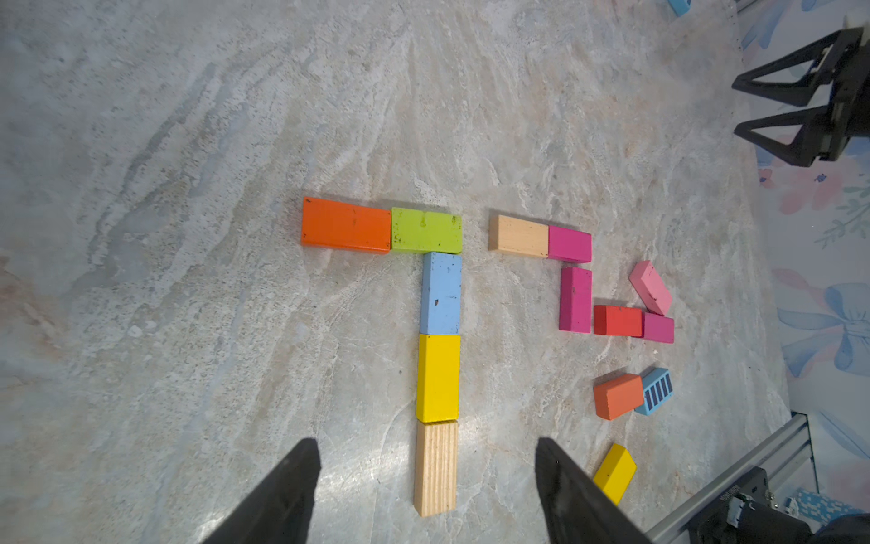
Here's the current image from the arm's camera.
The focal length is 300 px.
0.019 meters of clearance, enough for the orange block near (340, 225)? nope
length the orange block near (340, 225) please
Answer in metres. 0.060 meters
